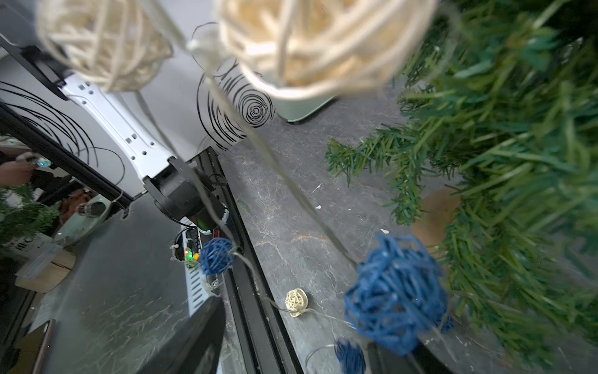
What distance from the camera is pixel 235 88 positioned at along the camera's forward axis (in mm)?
631

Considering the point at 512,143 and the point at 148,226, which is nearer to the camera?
the point at 512,143

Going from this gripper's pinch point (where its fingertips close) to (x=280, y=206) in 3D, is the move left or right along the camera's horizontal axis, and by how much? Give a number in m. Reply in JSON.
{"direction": "left", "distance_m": 0.026}

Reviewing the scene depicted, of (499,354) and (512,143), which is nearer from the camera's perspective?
(512,143)

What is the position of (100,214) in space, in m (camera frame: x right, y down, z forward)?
(-0.580, 0.080, 0.627)

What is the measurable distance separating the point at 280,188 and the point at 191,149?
38.4 centimetres

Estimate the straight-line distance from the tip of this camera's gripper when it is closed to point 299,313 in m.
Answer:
0.216

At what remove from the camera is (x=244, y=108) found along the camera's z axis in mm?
671

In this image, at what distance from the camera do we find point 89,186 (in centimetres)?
56.9

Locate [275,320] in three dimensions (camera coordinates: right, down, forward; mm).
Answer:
(-24, 174, 289)

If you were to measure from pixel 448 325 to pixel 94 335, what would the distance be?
1.876 feet

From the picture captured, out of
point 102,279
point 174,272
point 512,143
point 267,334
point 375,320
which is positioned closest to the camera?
point 375,320

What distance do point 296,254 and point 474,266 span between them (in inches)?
9.20

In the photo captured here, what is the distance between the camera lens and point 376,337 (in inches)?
2.51

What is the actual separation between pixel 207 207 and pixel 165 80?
0.369m

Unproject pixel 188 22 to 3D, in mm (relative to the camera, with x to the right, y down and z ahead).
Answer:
(-255, -373, 508)

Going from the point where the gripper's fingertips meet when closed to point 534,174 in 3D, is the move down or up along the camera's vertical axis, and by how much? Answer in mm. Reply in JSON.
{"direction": "up", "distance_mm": 55}

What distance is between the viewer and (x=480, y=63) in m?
0.074

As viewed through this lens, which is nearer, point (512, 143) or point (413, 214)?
point (512, 143)

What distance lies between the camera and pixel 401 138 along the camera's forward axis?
0.627ft

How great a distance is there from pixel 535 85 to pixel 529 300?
15.1 cm

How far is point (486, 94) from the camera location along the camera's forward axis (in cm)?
8.0

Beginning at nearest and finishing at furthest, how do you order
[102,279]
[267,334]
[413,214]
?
1. [413,214]
2. [267,334]
3. [102,279]

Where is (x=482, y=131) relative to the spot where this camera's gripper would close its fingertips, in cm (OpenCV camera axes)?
(9.1, -7.6, 0.5)

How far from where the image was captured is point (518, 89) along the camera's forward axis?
3.01 inches

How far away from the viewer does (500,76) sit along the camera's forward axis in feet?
0.239

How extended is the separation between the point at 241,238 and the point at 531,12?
40.5 centimetres
